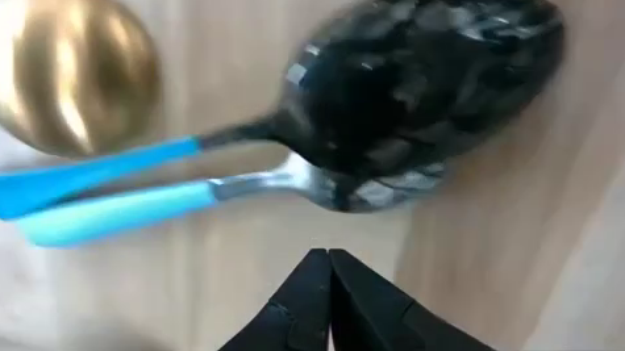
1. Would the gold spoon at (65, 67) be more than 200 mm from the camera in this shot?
nope
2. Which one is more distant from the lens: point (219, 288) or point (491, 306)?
point (219, 288)
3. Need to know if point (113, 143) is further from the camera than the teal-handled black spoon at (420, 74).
yep
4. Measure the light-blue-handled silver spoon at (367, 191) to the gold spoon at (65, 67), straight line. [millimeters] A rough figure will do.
99 mm
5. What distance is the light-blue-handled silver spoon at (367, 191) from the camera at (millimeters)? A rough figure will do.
111 mm
